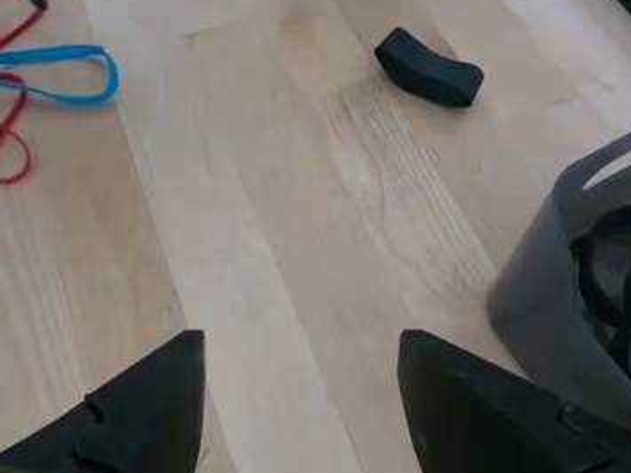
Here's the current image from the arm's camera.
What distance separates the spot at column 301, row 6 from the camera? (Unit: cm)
Approx. 34.0 centimetres

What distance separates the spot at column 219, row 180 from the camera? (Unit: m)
Approx. 0.278 metres

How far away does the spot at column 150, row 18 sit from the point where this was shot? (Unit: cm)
Approx. 32.4 centimetres

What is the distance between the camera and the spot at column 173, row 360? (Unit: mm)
Approx. 87 millimetres

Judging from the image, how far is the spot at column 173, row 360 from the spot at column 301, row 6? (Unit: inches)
Approx. 11.6 inches

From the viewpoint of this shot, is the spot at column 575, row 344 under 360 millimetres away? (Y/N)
Y

